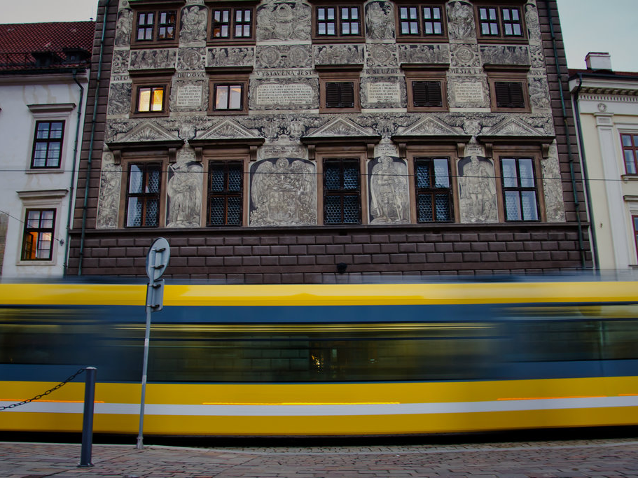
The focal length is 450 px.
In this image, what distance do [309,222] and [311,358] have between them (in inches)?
267

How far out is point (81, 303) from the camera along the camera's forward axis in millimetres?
7640

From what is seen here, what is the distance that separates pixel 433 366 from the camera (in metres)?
7.29

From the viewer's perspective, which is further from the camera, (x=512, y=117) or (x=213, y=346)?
(x=512, y=117)

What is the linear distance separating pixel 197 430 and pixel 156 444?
0.97 m

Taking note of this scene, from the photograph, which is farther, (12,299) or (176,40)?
(176,40)

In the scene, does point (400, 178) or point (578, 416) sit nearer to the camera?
point (578, 416)

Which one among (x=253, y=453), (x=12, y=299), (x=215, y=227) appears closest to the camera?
(x=253, y=453)

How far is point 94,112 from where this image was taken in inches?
578

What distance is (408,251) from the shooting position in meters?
13.4

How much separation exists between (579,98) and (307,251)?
10.2m

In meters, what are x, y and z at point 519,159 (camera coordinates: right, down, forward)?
(6.32, -2.52, 14.16)

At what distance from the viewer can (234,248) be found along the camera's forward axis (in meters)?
13.5

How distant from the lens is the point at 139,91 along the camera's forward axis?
14.9 m

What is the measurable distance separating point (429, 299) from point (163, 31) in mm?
13164

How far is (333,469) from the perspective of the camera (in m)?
5.38

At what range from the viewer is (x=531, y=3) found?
1534 centimetres

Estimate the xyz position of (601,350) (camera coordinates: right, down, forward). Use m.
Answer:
(4.76, 1.87, 7.53)

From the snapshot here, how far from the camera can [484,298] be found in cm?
758

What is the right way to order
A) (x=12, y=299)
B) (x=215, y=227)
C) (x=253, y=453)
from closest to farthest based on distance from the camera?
(x=253, y=453) < (x=12, y=299) < (x=215, y=227)

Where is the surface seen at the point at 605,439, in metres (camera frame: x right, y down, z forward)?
(4.85, 3.39, 7.59)

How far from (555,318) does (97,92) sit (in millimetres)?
14711

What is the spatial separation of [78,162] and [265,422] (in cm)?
1133
